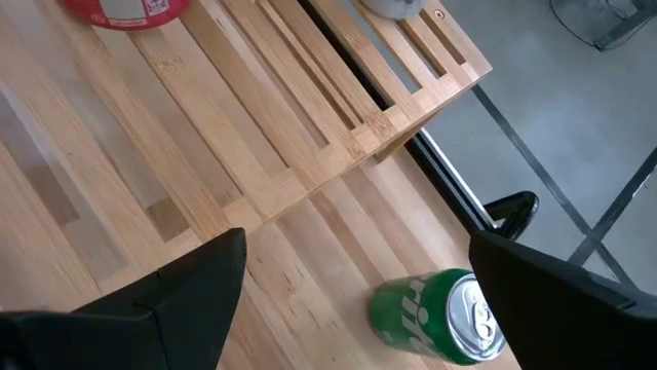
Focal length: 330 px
the shelf @ (257,134) range from camera:
17.2 cm.
the spot at pixel (454,120) distance from viewpoint:
163.6 cm.
the shelf @ (257,134)–the spot at pixel (71,70) distance:
8.8 cm.
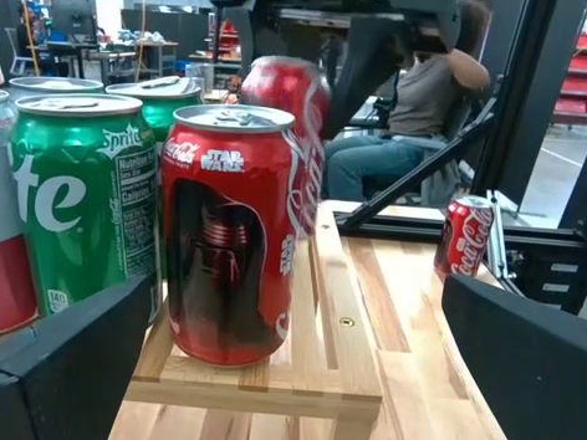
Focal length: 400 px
the spot at pixel (23,70) range from camera:
477.2 cm.
the green Sprite can @ (87,197) distance from viewpoint:
16.2 cm.
the spot at pixel (435,383)–the red Coca-Cola can @ (230,234) distance:
37.3 cm.
